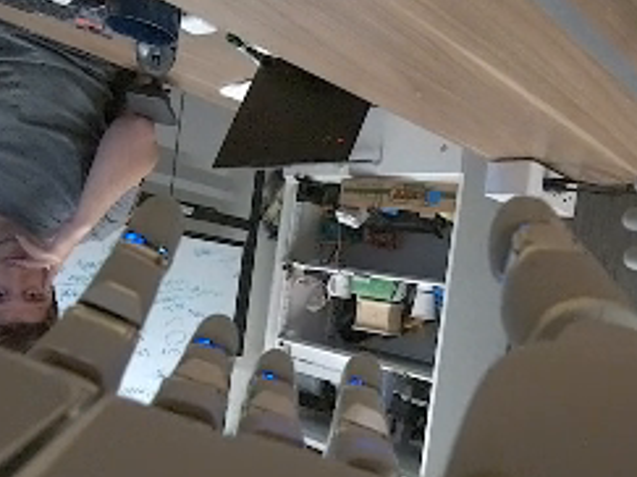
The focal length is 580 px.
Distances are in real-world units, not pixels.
Euclidean distance point (612,22) to point (363,56) - 8 inches
point (292,3) depth value - 18 inches
point (11,336) to point (190,163) straight line - 39 inches
depth reading for point (494,38) - 18 inches
